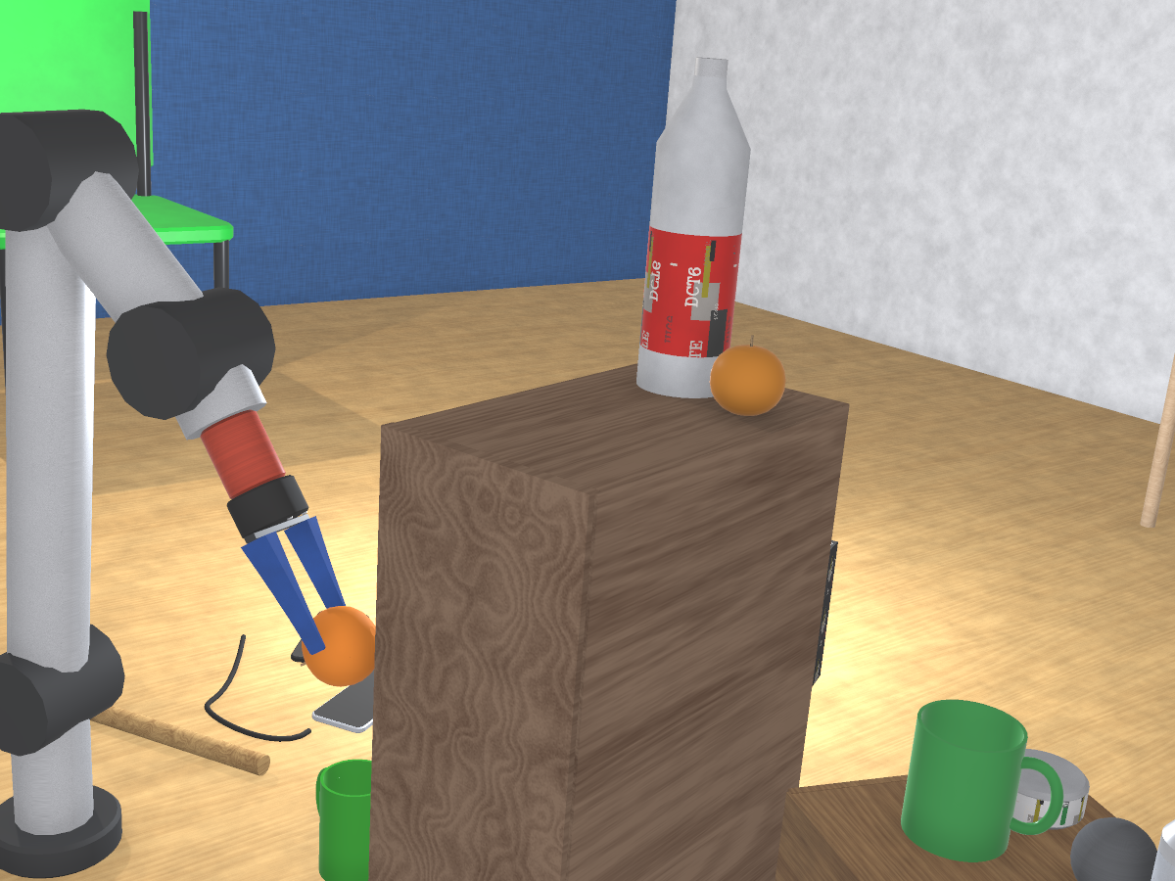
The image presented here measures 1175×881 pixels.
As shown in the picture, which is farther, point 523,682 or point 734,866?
point 734,866

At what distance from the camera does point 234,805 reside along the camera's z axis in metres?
1.542

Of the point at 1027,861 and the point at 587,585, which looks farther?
the point at 1027,861

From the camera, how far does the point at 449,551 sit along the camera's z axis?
1.128 m

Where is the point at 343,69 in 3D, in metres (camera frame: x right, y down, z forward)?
(-0.704, -1.067, 3.950)

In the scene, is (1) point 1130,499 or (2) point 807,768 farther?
(1) point 1130,499

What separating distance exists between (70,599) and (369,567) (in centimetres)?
89.2

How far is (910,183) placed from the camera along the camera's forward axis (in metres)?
3.956

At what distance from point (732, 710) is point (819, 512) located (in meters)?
0.207

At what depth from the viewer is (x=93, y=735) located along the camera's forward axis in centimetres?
166.2

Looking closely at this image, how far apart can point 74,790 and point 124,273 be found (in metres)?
0.560

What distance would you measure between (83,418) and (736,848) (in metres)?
0.756

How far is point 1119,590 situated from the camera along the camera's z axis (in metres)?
2.350

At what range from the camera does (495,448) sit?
111.3 cm

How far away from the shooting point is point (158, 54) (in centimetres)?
361.5

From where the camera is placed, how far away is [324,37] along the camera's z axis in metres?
3.888

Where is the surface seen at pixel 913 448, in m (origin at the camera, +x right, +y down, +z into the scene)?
(0.731, 0.019, 3.079)

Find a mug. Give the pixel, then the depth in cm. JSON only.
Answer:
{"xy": [969, 783], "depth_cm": 111.3}
